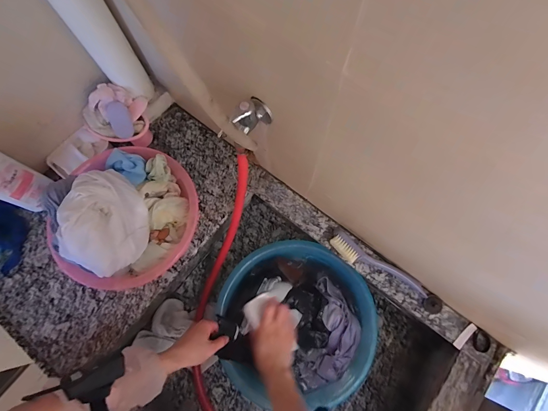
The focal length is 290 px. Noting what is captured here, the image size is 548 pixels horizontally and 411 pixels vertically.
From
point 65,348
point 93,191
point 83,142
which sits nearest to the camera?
point 93,191

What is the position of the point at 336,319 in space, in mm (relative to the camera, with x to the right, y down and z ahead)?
(141, 261, 664)

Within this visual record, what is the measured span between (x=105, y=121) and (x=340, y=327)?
0.691m

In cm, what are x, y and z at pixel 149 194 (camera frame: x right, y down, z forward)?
(-24.6, -2.1, 57.8)

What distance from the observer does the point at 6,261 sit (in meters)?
0.629

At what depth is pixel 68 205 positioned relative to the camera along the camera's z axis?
46.2 cm

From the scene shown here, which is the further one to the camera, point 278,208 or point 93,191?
point 278,208

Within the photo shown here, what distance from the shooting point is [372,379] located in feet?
2.341

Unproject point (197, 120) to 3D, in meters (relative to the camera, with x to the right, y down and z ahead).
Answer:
(-0.193, -0.215, 0.735)

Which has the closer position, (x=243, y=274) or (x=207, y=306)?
(x=243, y=274)

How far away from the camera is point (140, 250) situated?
53.5 centimetres

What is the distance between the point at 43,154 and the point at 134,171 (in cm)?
28.9

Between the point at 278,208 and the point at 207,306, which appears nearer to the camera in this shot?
the point at 278,208

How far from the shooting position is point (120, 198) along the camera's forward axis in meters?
0.513

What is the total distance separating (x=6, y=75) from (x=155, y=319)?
0.589 meters

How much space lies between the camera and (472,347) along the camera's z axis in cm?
58.3

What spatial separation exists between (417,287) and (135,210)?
57.7 cm

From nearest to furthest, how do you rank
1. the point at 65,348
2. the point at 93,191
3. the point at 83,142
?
the point at 93,191 → the point at 65,348 → the point at 83,142

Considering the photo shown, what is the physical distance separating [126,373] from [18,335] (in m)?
0.327

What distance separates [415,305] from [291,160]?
0.395 meters

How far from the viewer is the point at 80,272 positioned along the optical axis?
1.864 ft

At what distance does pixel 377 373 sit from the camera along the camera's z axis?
714 mm

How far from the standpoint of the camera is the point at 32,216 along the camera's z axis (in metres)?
0.647
